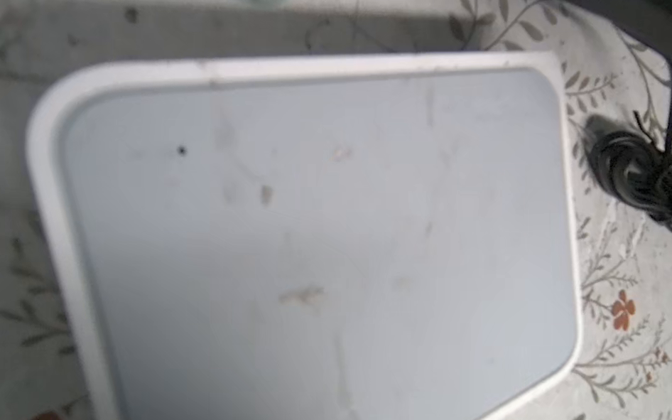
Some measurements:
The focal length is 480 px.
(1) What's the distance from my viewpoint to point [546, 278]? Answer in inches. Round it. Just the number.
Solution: 4
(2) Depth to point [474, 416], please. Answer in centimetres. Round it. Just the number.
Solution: 9
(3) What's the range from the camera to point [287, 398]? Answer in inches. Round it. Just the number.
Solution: 3
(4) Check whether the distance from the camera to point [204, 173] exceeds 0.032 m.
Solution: yes
